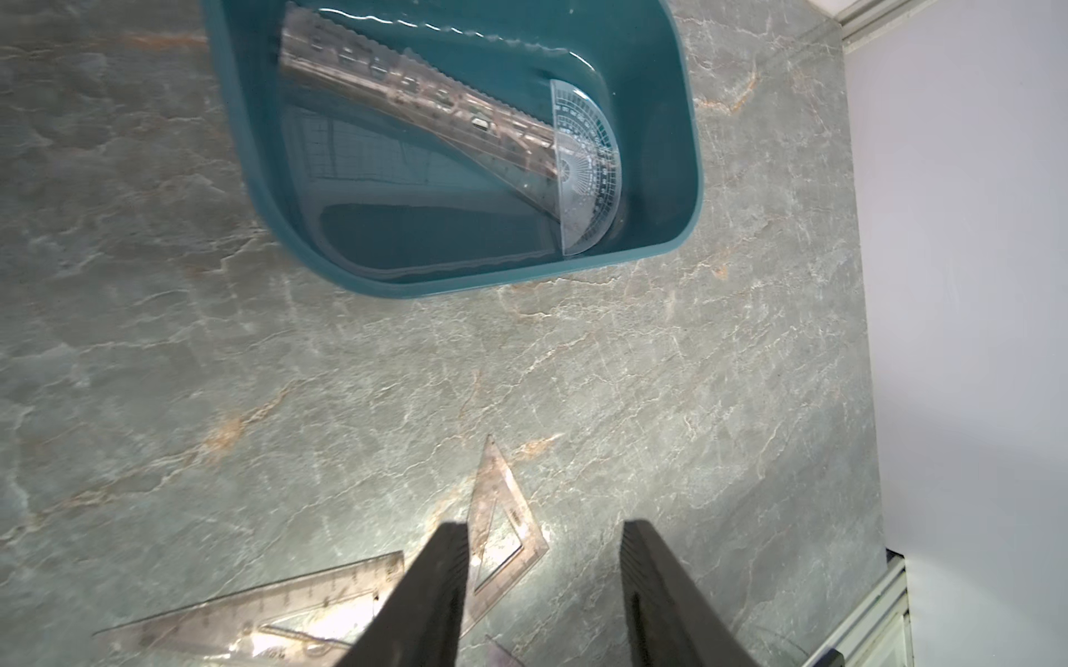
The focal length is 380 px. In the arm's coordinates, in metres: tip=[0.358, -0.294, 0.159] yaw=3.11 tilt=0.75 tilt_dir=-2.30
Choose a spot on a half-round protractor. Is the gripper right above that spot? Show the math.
Half-round protractor: at (587, 167)
Spot straight below the gripper: (413, 442)
Gap right in the image ≈ 0.114 m
Gap up in the image ≈ 0.172 m
Image right, in the arm's axes = (cos(yaw), sin(yaw)) = (cos(3.11), sin(3.11)) = (-1.000, 0.032)
Image up, in the arm's axes = (-sin(yaw), cos(yaw)) = (-0.032, -1.000)
Move = gap right × image right + gap up × image up = 0.114 × (-1.000, 0.032) + 0.172 × (-0.032, -1.000) = (-0.120, -0.168) m
Goal = tip + move = (0.358, -0.294) + (-0.120, -0.168) = (0.238, -0.462) m
Length of the move = √((-0.120)² + (-0.168)²) = 0.206 m
Lined up (within 0.02 m)? 0.206 ≥ 0.02, so no
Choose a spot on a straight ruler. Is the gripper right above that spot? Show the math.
Straight ruler: at (416, 92)
Spot straight below the gripper: (413, 442)
Gap right in the image ≈ -0.007 m
Gap up in the image ≈ 0.182 m
Image right, in the arm's axes = (cos(yaw), sin(yaw)) = (cos(3.11), sin(3.11)) = (-1.000, 0.032)
Image up, in the arm's axes = (-sin(yaw), cos(yaw)) = (-0.032, -1.000)
Move = gap right × image right + gap up × image up = -0.007 × (-1.000, 0.032) + 0.182 × (-0.032, -1.000) = (0.001, -0.182) m
Goal = tip + move = (0.358, -0.294) + (0.001, -0.182) = (0.359, -0.476) m
Length of the move = √(0.001² + (-0.182)²) = 0.182 m
Lined up (within 0.02 m)? 0.182 ≥ 0.02, so no
